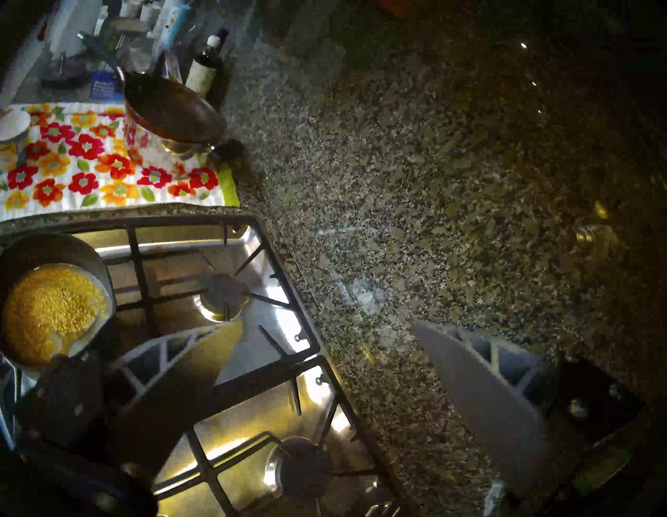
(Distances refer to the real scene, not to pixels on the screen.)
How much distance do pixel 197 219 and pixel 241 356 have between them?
0.863ft

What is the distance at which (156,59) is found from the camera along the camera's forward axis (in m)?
0.563

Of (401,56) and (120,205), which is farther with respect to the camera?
(120,205)

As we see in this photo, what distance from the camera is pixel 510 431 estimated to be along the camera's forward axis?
56mm

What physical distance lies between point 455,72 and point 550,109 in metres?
0.129

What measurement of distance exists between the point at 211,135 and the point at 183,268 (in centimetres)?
27.5

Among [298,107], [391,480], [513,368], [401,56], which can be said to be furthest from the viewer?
[298,107]

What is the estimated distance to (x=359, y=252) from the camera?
43.8 cm

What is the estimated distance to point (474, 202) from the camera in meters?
0.302

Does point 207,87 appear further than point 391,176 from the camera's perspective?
Yes

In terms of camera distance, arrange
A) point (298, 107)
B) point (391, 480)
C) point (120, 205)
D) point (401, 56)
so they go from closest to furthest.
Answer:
point (401, 56)
point (391, 480)
point (120, 205)
point (298, 107)

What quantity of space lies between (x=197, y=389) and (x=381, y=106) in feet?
1.382

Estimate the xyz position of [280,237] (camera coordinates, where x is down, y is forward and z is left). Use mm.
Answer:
(-44, 585, 112)

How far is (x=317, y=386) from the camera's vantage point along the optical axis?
0.404 m

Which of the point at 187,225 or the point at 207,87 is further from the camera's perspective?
the point at 207,87

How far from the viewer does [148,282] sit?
1.125ft

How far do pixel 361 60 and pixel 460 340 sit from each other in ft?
1.516

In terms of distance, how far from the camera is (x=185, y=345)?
7.6 cm

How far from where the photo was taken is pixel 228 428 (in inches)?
11.83

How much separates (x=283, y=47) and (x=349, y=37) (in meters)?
0.203

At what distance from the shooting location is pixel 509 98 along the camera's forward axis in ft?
0.828

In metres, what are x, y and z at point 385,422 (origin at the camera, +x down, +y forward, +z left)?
(0.309, 0.443, -0.105)

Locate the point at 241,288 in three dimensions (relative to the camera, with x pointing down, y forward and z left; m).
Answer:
(0.056, 0.432, 0.152)
